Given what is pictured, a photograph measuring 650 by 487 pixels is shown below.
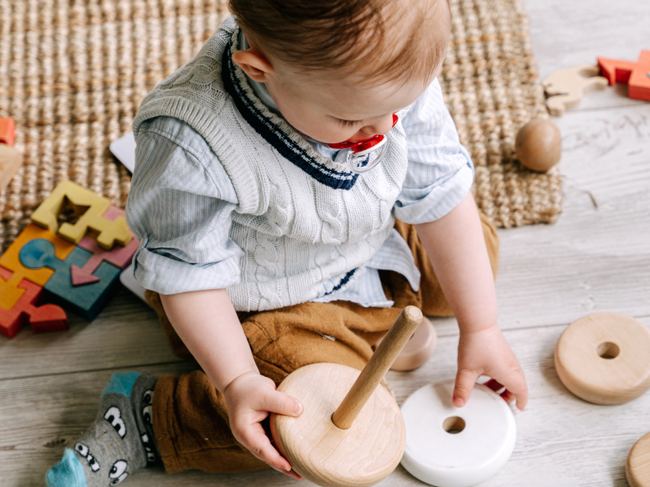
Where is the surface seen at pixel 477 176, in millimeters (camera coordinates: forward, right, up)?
(881, 190, 84)

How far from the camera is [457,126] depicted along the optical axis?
3.04 feet

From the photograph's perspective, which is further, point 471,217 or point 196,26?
point 196,26

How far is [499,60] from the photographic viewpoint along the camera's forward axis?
976 millimetres

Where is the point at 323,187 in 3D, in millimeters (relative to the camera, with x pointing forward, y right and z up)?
(581, -1, 46)

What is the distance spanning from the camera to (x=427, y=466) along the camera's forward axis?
0.65 m

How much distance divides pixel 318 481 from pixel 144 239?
235 mm

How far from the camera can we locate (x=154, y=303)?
2.39 feet

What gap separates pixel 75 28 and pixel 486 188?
2.07 feet

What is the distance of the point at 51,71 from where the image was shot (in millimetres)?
998

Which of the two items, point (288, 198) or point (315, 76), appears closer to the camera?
point (315, 76)

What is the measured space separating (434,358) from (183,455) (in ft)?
0.90

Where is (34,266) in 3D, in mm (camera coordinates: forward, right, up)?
(818, -328, -26)

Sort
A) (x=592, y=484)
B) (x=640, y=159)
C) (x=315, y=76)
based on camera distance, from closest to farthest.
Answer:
(x=315, y=76), (x=592, y=484), (x=640, y=159)

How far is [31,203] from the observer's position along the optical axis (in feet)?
2.91

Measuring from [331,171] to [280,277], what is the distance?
13 centimetres

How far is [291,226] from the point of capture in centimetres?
59

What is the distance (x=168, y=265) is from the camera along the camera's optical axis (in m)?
0.56

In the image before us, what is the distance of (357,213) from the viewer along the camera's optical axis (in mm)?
607

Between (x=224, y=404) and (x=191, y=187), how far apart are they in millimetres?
222

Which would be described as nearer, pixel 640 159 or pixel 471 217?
pixel 471 217

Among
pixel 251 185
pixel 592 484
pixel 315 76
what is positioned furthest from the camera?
pixel 592 484

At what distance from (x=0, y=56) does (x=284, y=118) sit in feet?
2.14
